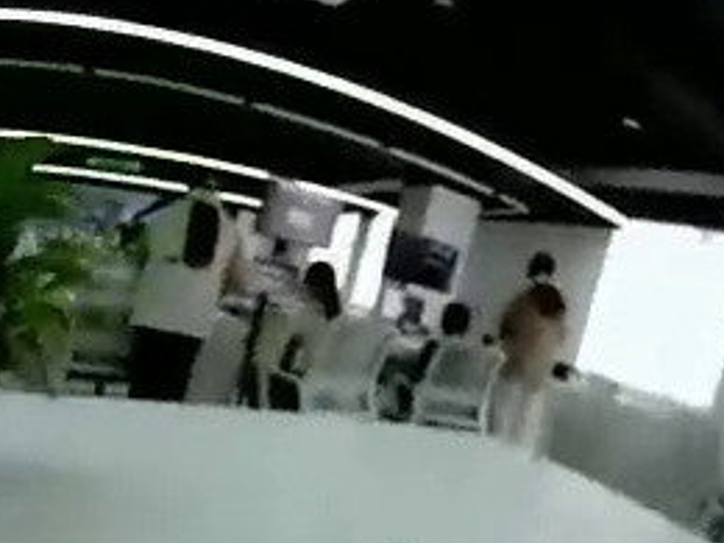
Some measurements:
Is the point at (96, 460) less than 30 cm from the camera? no
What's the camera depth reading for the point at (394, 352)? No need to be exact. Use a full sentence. Relative to the camera, the point at (394, 352) sits at a depth of 380 cm.
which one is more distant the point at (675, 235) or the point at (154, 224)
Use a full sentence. Given the point at (675, 235) and the point at (154, 224), the farther one from the lens is the point at (675, 235).
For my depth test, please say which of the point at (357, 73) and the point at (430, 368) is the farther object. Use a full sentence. Comparing the point at (430, 368) and the point at (357, 73), the more distant object is the point at (357, 73).
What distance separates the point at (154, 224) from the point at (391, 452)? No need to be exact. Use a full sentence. A string stretched from the point at (154, 224) to the point at (391, 452) would measure 195 cm.
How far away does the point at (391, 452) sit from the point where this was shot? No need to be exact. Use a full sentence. From the lens, the point at (391, 452) is about 97 cm away.
